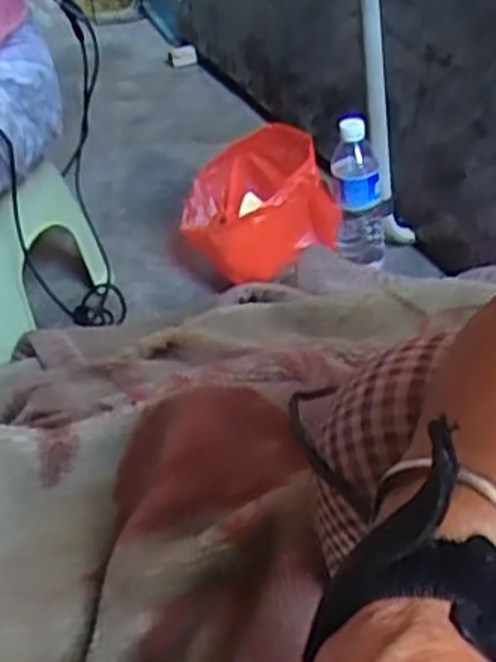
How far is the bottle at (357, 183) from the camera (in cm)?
123.5
